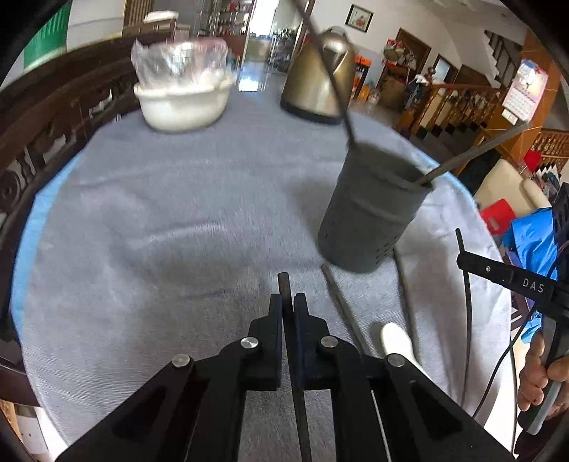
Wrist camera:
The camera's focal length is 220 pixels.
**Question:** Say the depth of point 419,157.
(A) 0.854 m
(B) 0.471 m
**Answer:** (B) 0.471 m

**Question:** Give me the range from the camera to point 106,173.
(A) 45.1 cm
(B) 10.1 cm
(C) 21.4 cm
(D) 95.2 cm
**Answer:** (C) 21.4 cm

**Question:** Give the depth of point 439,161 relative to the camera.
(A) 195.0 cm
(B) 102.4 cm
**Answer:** (A) 195.0 cm

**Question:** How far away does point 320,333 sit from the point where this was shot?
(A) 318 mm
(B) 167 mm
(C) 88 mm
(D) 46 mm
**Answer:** (C) 88 mm

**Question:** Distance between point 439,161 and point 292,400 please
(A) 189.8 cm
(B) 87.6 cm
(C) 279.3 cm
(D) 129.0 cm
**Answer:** (C) 279.3 cm

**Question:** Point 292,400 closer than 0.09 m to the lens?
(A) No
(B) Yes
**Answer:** (A) No

